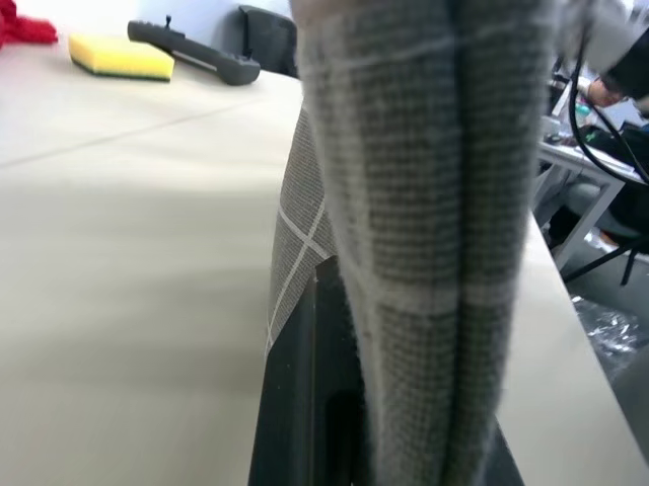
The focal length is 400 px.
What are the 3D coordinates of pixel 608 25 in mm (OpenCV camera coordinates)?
(238, -184, 330)

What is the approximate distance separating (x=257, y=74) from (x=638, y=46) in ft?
1.55

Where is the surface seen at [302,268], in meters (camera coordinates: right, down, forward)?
(-0.006, 0.006, 0.104)

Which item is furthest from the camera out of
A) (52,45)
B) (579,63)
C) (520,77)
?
(52,45)

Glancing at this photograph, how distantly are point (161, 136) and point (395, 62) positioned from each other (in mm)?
336

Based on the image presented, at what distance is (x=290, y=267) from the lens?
0.11m

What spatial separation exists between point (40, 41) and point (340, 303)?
2.007 ft

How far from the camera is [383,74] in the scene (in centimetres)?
4.8

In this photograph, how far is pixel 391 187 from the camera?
51mm

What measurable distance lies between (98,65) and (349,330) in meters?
0.49

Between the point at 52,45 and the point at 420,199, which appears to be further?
the point at 52,45

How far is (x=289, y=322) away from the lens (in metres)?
0.07

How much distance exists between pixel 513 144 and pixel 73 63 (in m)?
0.54

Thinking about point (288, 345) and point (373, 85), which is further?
point (288, 345)

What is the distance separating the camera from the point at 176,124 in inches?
14.75

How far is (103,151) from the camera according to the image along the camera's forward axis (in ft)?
0.93

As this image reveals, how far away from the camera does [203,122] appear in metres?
0.40

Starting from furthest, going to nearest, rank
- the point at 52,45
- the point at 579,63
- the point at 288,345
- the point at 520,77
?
the point at 52,45 → the point at 579,63 → the point at 288,345 → the point at 520,77

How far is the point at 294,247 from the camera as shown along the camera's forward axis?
0.11 m

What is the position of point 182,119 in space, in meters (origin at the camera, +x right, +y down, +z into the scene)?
(-0.139, -0.122, 0.388)

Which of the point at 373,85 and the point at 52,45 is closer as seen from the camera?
the point at 373,85

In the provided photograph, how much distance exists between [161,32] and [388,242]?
2.160ft

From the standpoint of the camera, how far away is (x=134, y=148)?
30.2cm
